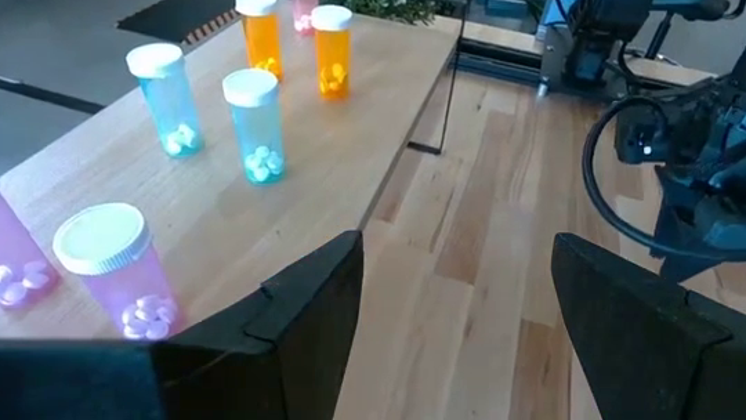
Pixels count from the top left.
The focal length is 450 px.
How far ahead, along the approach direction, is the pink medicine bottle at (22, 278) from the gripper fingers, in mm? Close to 66 mm.
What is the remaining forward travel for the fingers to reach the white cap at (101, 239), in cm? 3.5 cm more.
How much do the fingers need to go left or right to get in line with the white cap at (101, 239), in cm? Probably 11.9 cm to the left.
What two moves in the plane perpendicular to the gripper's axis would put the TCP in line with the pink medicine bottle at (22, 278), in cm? It's 18.3 cm to the left and 5.0 cm down in the gripper's frame.
